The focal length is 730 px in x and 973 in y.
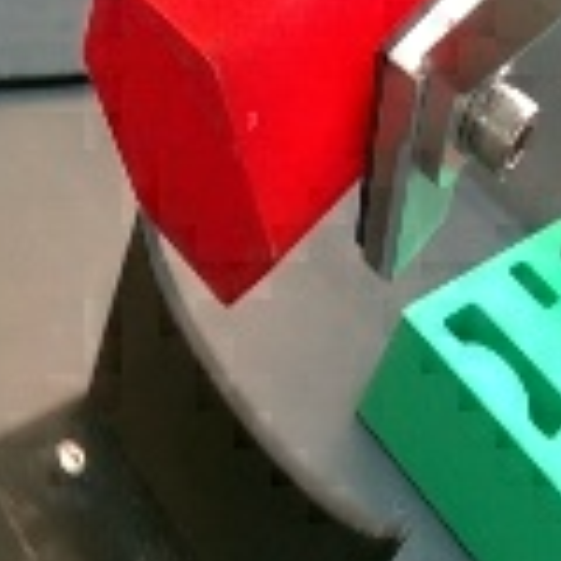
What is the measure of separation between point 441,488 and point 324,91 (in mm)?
250

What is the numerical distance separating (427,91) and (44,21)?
0.35m

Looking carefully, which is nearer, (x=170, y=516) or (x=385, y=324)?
(x=170, y=516)

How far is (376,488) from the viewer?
0.33m

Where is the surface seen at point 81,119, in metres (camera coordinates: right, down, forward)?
(-0.115, -0.070, 0.416)

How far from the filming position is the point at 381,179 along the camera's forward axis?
123 mm

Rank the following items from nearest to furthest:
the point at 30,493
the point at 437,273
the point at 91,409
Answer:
the point at 30,493, the point at 91,409, the point at 437,273

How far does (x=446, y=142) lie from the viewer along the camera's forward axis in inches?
4.46

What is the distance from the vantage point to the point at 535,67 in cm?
58.4

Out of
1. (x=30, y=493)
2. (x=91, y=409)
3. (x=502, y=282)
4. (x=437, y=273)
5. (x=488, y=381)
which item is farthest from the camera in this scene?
(x=437, y=273)

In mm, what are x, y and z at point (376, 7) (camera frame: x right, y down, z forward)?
(15, -33, 116)

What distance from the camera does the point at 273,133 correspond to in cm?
11.0

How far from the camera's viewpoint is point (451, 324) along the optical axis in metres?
0.36

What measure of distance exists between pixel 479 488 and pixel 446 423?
2.5 centimetres

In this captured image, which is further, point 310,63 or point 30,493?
point 30,493

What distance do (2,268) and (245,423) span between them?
0.14 m

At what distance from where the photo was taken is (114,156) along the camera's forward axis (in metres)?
0.41

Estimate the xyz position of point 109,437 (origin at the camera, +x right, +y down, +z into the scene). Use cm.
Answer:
(-6.4, 4.4, 27.4)

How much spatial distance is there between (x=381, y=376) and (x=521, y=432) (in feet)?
0.22

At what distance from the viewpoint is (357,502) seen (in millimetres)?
322

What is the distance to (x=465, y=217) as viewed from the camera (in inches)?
22.34

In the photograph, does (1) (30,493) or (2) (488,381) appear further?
(2) (488,381)

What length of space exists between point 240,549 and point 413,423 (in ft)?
0.41
